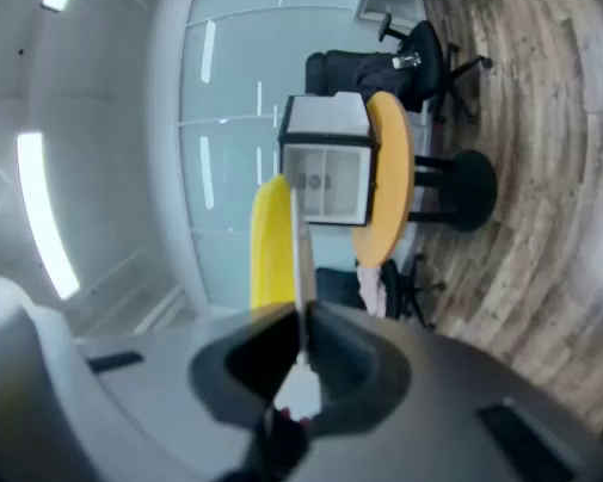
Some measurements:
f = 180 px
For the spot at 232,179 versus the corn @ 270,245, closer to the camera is the corn @ 270,245.
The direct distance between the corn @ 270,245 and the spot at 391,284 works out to 4.8 feet.
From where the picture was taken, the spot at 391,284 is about 4.5 feet away.
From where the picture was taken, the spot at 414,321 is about 5.0 feet away.
